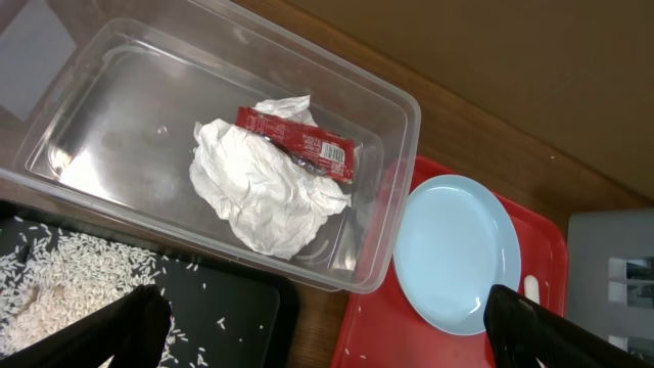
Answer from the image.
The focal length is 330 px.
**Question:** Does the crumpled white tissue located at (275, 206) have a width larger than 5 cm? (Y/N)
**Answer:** Y.

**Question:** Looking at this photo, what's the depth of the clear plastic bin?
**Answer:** It's about 30.8 cm away.

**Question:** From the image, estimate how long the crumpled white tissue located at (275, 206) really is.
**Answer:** About 13.8 cm.

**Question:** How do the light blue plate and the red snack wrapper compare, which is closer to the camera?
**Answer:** Looks like the red snack wrapper.

